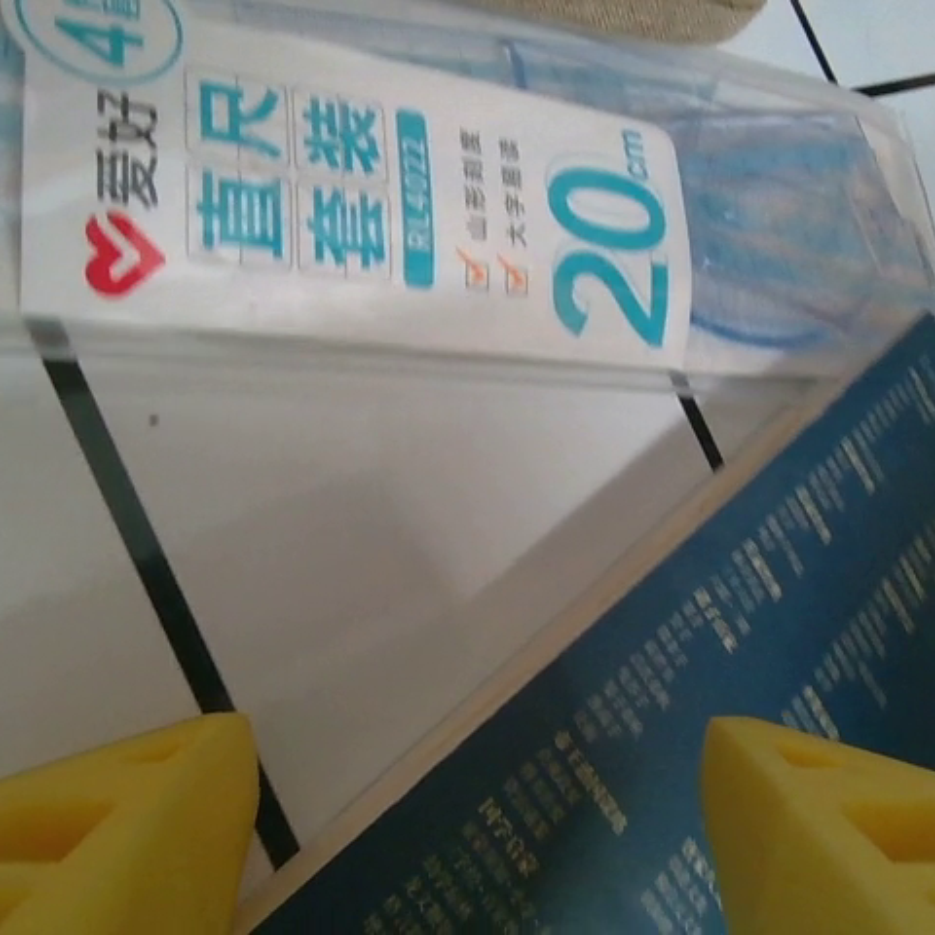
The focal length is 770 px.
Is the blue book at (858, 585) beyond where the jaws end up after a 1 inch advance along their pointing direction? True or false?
True.

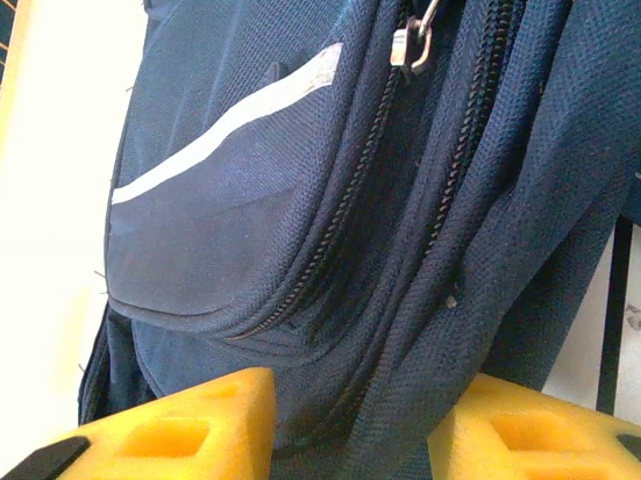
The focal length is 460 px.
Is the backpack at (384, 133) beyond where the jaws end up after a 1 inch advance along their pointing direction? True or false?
False.

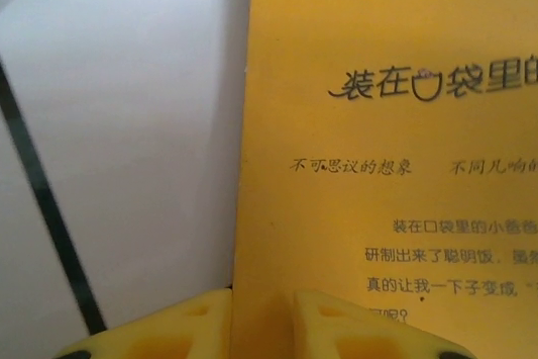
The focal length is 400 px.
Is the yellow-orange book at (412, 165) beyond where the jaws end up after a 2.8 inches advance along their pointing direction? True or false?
False.

